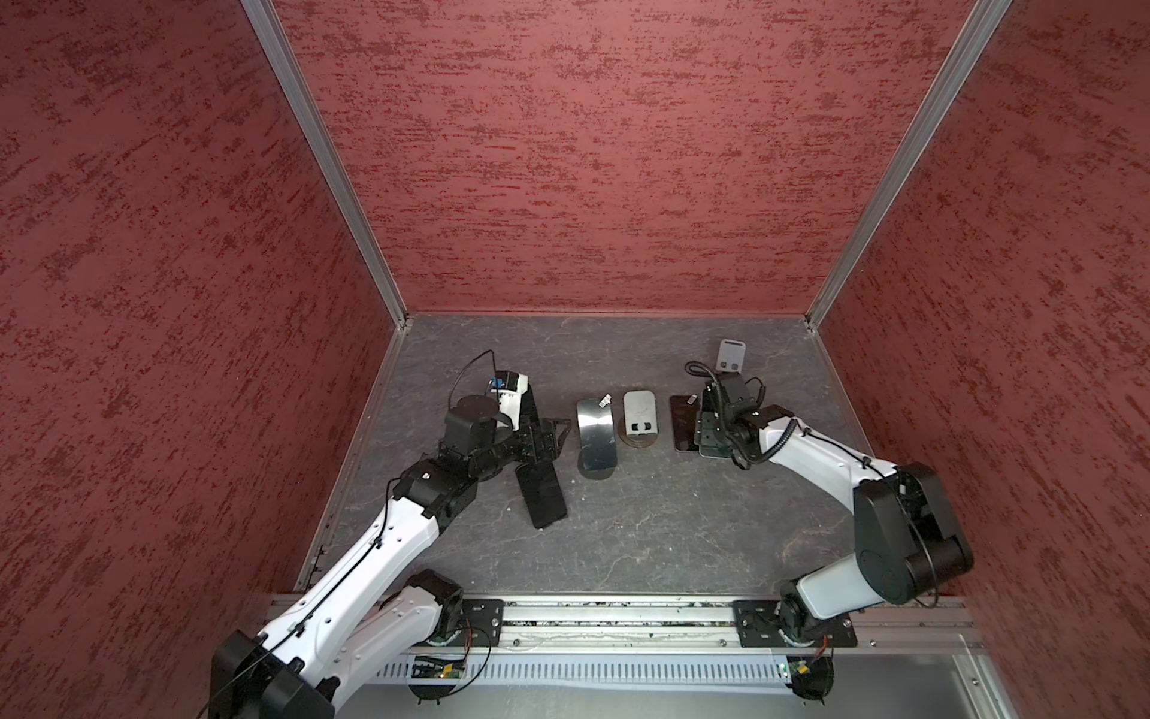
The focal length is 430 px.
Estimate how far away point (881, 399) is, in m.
0.997
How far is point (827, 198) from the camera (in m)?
0.986
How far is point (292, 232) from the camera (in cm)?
81.8
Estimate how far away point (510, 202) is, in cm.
98.3
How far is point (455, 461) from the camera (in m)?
0.579
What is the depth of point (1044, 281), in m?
0.642
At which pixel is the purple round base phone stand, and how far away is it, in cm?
(731, 358), 103.9 cm
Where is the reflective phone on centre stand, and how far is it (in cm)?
(598, 459), 88.9 cm
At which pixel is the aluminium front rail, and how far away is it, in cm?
(533, 625), 76.6 cm
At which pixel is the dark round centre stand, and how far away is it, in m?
(599, 465), 0.885 m
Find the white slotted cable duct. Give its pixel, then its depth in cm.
(478, 669), 71.2 cm
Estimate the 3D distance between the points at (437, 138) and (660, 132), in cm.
45.0
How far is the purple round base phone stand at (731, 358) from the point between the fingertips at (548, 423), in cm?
50.2
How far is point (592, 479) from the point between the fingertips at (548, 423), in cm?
22.2
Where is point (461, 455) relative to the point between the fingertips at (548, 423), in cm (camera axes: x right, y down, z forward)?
-9.7, 1.0, -20.3
